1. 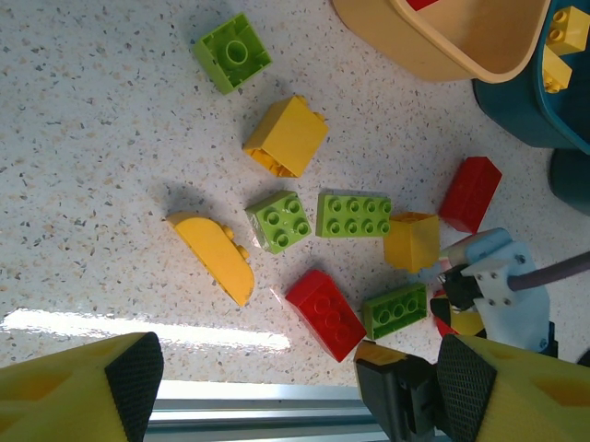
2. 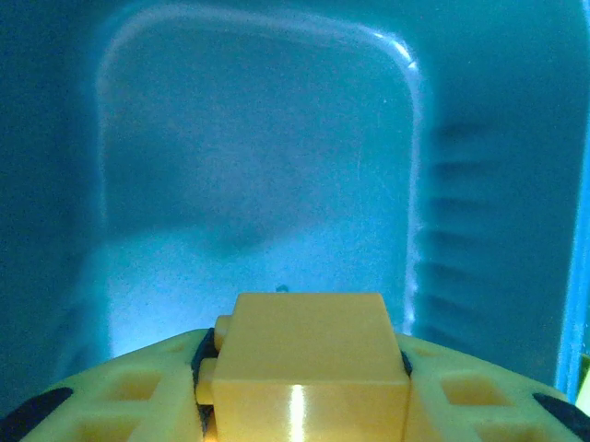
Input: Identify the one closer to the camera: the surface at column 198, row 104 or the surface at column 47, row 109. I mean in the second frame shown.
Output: The surface at column 47, row 109.
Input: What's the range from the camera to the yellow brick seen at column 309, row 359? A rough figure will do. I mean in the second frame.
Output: Around 7 cm.
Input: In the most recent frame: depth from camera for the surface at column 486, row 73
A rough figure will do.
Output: Around 13 cm.
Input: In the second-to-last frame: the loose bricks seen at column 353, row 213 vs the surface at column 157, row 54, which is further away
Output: The loose bricks seen at column 353, row 213.
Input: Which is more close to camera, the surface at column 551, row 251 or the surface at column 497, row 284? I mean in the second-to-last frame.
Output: The surface at column 497, row 284.
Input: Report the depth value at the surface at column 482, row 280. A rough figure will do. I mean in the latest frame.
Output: Around 14 cm.
